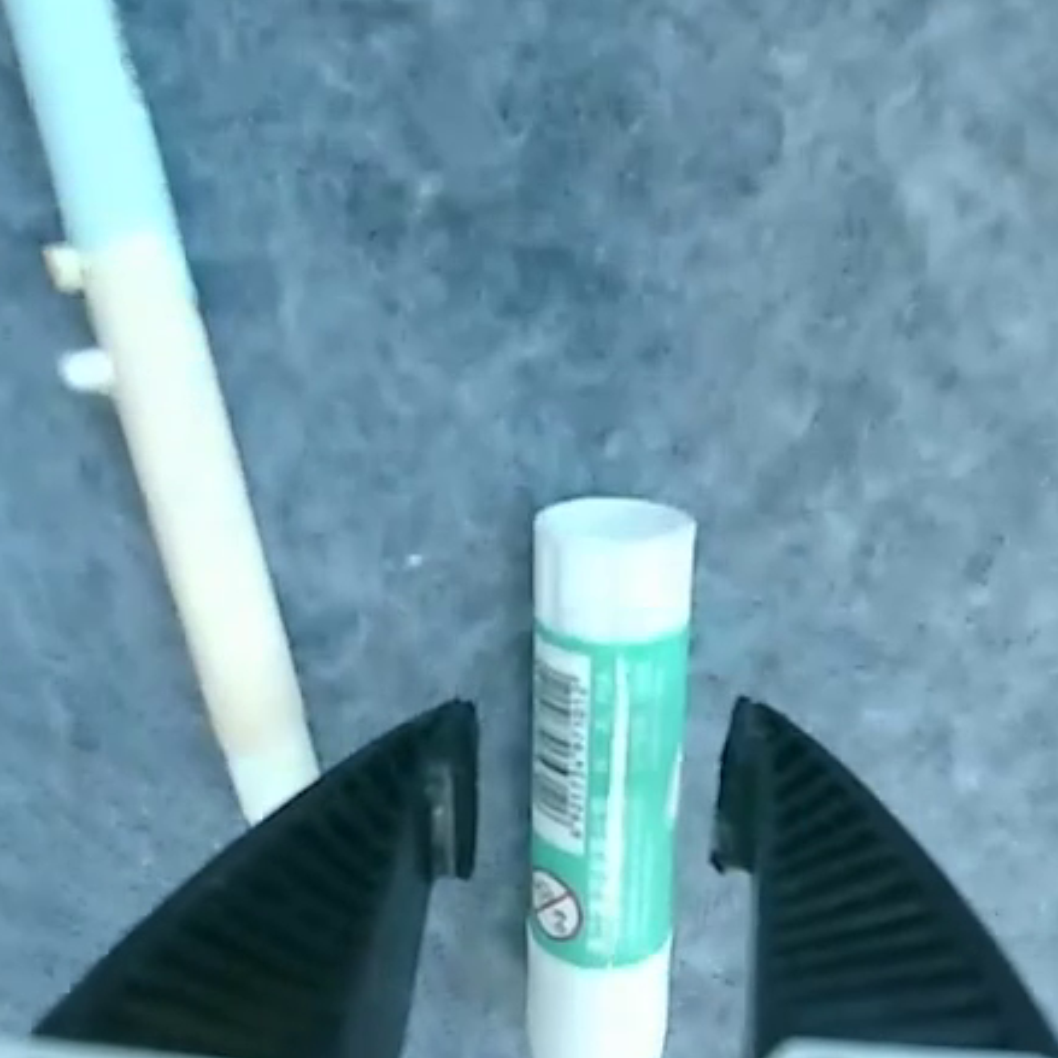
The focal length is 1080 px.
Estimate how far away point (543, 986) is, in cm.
14.9
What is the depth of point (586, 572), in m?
0.13
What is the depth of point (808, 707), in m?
0.15
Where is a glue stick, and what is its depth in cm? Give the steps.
Pixel: (610, 555)
Opposite edges: (533, 795), (675, 797)
Apparent span = √((675 − 533)² + (797 − 795)²) = 142 px
Actual span ≈ 1.8 cm
Distance = focal length × actual span / apparent span = 1080 × 1.8 / 142 = 13.7 cm
